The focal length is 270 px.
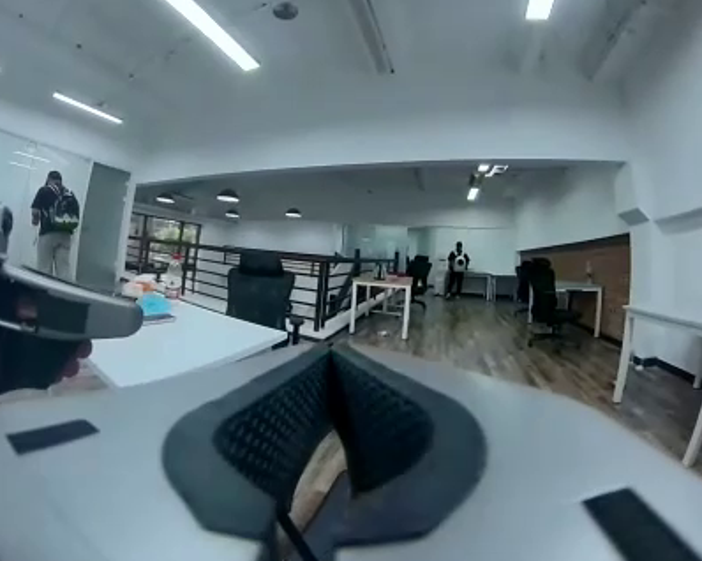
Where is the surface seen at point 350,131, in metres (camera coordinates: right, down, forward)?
(0.014, -1.955, 3.135)

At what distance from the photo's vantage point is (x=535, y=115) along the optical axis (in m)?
2.360

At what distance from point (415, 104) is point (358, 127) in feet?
2.611

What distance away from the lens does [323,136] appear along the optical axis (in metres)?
3.268

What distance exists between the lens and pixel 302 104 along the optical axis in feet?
10.893

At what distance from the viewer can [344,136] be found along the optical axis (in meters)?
3.167

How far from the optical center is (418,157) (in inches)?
112.87

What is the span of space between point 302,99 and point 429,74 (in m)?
1.899

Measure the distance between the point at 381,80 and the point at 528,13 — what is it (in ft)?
6.913

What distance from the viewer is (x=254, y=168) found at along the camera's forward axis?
368.0cm

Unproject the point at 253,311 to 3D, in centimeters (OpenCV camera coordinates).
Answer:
(-74.0, 25.5, 198.5)

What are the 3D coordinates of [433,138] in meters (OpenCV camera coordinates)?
(1.013, -1.637, 2.792)

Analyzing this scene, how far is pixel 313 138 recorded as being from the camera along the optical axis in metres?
3.318

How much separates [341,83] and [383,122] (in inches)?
37.53

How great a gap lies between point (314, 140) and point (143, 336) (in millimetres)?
3360

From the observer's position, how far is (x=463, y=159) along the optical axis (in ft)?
8.870

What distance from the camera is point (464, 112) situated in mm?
2630
